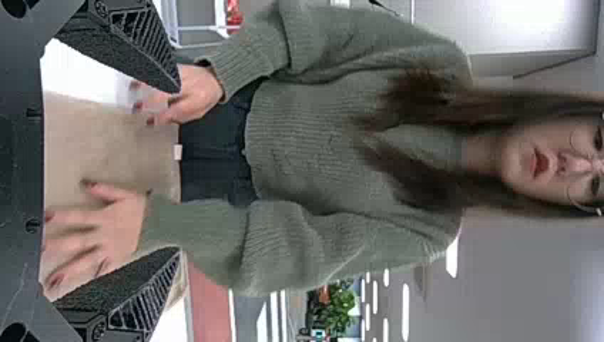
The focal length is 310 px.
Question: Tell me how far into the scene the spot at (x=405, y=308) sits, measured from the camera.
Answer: 263.4 inches

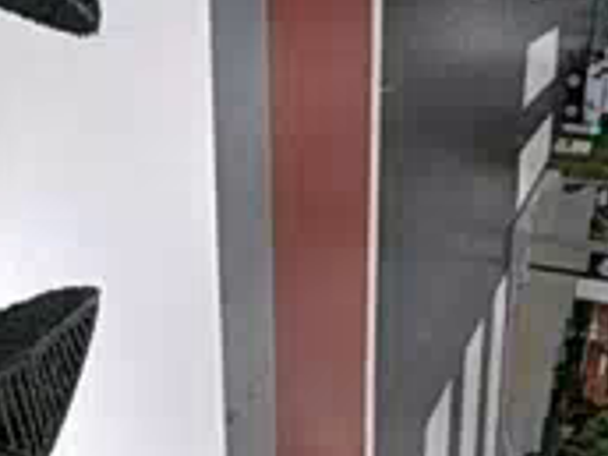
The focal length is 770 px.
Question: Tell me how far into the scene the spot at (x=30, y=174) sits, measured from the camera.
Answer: 12.7 inches

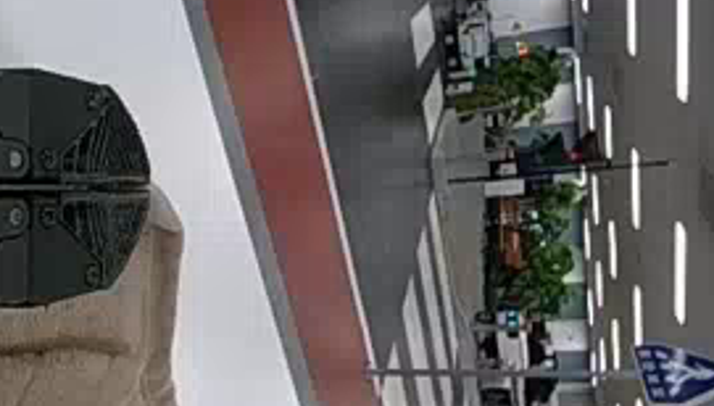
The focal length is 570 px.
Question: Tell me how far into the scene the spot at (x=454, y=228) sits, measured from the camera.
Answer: 305.4 inches

